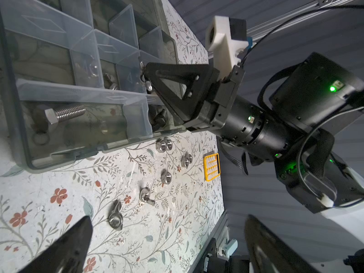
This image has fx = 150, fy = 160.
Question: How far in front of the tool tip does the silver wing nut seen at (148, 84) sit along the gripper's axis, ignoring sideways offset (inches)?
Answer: 5.6 in from the fingertips.

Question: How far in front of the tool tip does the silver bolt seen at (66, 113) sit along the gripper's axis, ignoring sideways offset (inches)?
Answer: 4.2 in from the fingertips.

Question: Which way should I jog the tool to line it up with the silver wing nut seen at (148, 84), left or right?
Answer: Left for the silver wing nut seen at (148, 84).

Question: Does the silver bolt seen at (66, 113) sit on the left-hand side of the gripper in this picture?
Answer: yep

